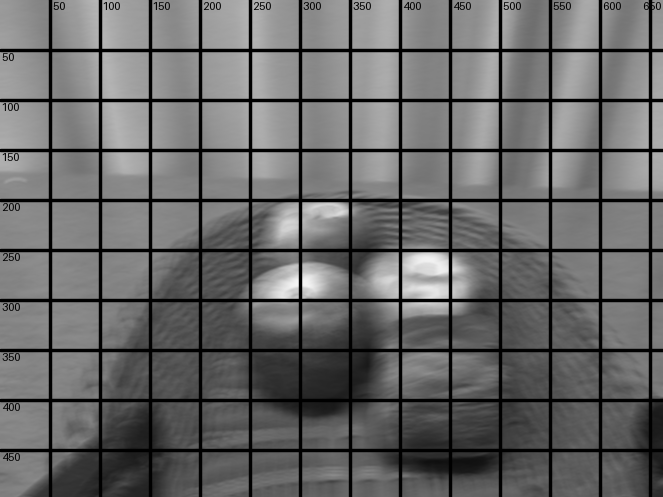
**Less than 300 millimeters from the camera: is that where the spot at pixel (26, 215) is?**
no

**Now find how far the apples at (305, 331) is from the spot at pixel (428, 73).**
Roughly 444 millimeters in a straight line.

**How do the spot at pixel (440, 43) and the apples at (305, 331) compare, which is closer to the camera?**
Should be the apples at (305, 331).

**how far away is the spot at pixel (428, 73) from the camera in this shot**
The depth is 633 millimeters.

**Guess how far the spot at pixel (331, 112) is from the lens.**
Depth: 671 millimeters.

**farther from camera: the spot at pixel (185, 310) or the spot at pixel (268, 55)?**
The spot at pixel (268, 55), it's more distant.

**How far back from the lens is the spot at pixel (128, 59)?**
The camera is 616 millimeters from the spot at pixel (128, 59).

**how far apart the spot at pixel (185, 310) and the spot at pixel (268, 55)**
Roughly 363 millimeters in a straight line.

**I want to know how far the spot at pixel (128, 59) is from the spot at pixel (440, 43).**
~332 millimeters

